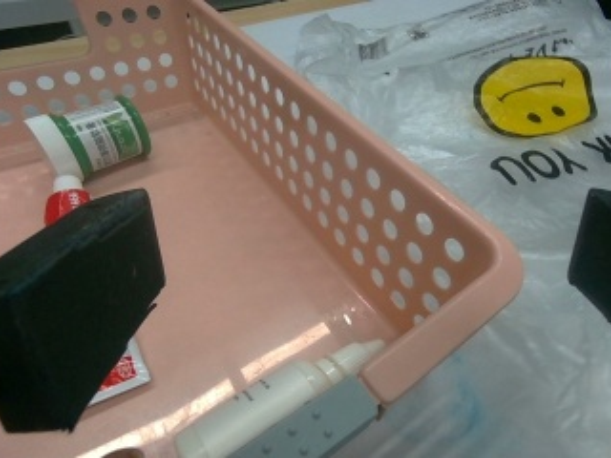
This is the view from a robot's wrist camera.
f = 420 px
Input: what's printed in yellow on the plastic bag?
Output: A smiley face, which appears upside down from this view.
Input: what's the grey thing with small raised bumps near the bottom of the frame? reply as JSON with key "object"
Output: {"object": "grey block with raised bumps, like a toy building brick"}
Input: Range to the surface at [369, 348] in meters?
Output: approximately 0.16 m
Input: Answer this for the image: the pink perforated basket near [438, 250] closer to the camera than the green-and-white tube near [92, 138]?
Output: yep
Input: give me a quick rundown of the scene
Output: A pink plastic basket with holes in its sides holds a few small items, including a green and white container, something red with a white cap, and a white bottle with a narrow tip. A clear plastic bag lies to the right of it. Dark gripper fingers show at the left and right edges.
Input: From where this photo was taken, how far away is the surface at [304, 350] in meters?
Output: approximately 0.19 m
